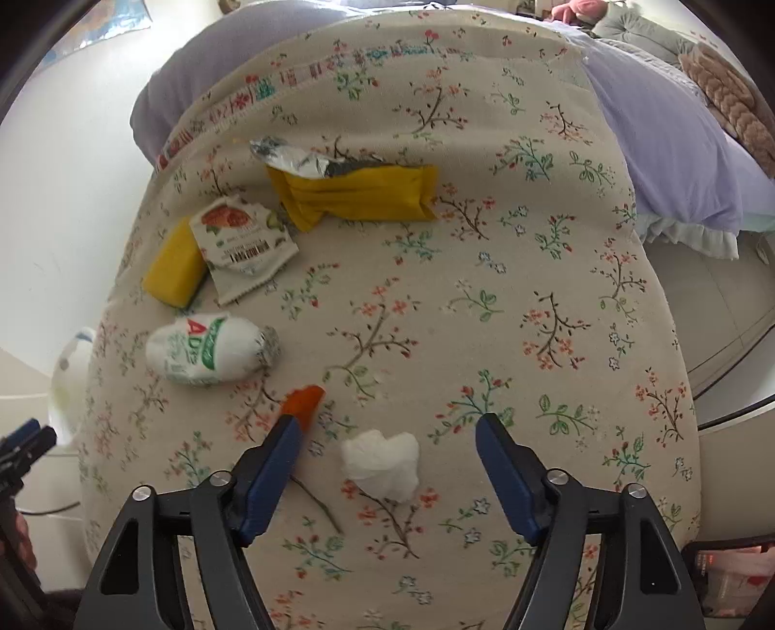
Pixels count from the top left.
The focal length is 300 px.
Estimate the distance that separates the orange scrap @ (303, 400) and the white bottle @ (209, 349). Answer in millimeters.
77mm
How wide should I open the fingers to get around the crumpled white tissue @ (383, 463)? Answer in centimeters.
3.9cm
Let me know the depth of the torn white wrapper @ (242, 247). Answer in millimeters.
216mm
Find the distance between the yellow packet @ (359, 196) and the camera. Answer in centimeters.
19.3cm
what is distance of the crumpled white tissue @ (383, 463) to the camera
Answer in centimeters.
13.8cm
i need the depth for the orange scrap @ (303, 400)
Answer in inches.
6.2in
